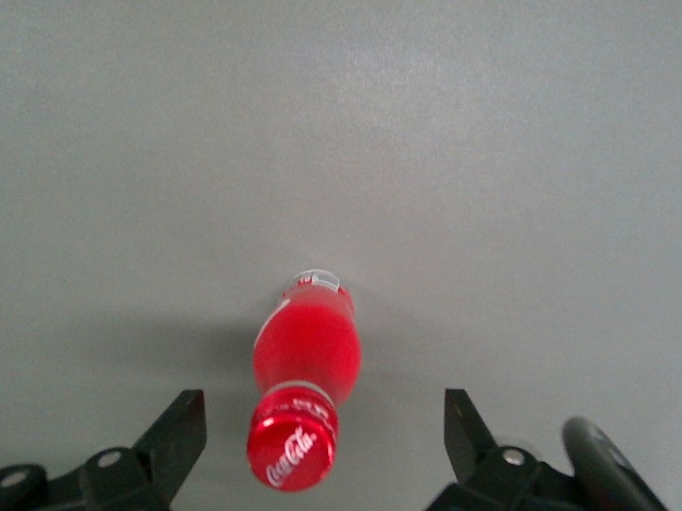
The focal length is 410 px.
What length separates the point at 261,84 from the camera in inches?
10.99

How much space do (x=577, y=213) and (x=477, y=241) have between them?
77 millimetres

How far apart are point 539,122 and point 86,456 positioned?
415 millimetres

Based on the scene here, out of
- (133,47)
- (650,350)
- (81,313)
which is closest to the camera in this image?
(133,47)

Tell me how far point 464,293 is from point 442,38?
0.18 m

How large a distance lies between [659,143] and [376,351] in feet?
0.84

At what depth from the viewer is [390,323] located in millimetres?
305

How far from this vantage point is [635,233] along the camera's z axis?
30.6 cm

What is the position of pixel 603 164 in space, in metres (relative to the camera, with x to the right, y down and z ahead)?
(0.188, -0.067, 0.297)

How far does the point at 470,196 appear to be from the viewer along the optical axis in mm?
296

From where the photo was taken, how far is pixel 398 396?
313 mm

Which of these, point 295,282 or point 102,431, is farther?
point 102,431

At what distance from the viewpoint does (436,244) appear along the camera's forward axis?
11.78 inches

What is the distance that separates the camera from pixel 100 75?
0.897 ft

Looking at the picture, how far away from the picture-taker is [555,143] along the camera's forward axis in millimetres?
293

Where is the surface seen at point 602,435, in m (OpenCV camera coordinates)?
(0.161, 0.113, 0.255)

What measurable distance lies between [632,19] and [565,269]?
0.18 m

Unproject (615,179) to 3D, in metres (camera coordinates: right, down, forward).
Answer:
(0.198, -0.057, 0.299)

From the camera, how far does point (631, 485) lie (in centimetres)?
8.4

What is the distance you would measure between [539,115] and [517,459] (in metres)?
0.27

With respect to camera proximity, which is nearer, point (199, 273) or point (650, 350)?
point (199, 273)

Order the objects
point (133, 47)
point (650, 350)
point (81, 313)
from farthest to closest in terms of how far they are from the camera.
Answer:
point (650, 350) > point (81, 313) > point (133, 47)

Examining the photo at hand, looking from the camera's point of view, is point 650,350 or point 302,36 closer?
point 302,36
